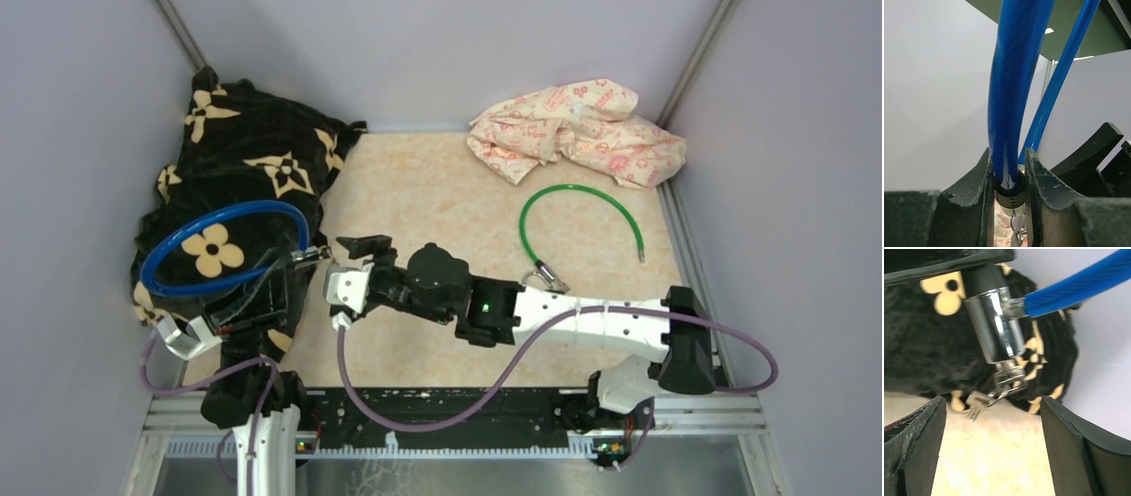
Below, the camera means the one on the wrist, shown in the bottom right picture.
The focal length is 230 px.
Advance the TCP 0.9 cm along its approach direction: would it remain short of the chrome lock cylinder at pixel (996, 326)? Yep.
